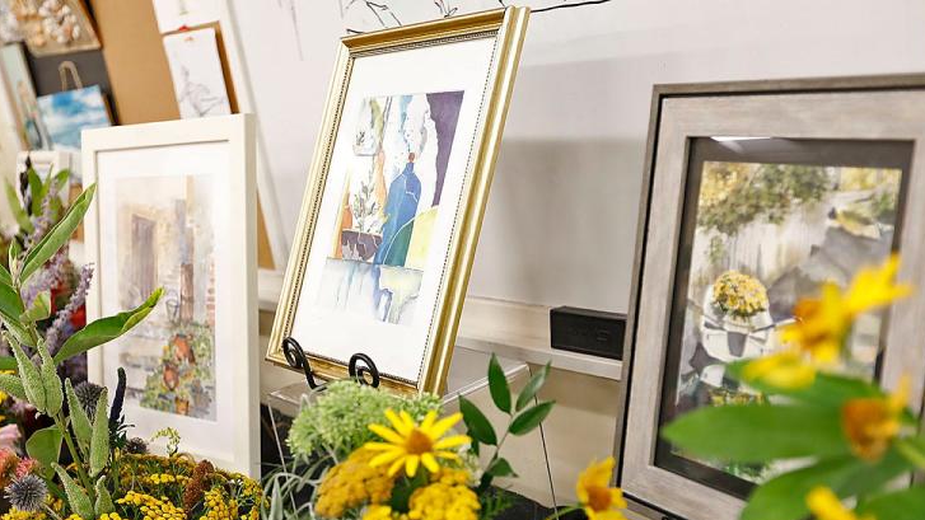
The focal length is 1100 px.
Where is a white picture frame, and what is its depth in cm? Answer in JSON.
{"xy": [191, 308], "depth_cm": 149.6}
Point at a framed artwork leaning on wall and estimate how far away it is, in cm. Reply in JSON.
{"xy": [397, 195], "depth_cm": 132.5}
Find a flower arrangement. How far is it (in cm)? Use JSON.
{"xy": [82, 488], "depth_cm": 124.5}
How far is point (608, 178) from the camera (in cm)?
131.3
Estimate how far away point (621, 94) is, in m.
1.268
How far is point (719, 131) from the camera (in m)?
0.993
